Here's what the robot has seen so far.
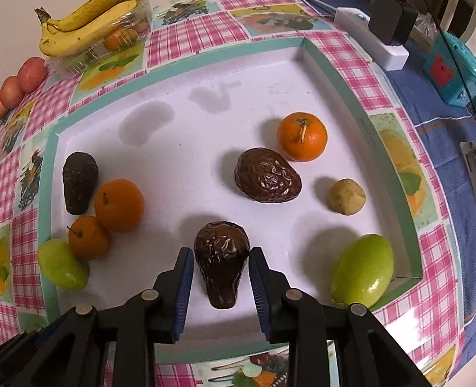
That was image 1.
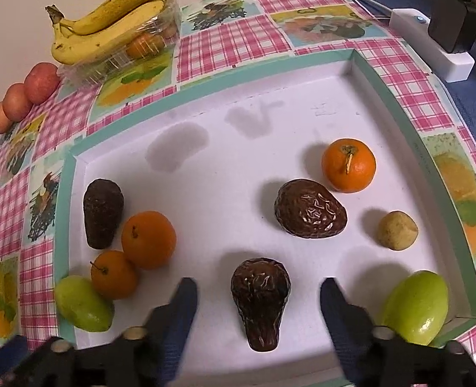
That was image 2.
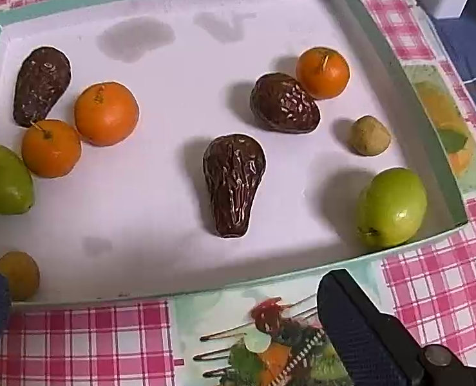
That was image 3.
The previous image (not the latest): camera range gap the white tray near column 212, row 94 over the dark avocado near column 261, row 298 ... 8.6 cm.
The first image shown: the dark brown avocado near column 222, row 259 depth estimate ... 11.7 cm.
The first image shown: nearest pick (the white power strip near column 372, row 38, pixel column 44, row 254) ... Pixel column 44, row 254.
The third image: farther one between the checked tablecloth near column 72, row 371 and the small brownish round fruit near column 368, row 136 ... The small brownish round fruit.
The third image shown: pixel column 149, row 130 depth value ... 24.1 cm.
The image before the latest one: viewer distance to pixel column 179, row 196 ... 19.7 cm.
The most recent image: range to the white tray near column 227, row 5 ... 29.7 cm.
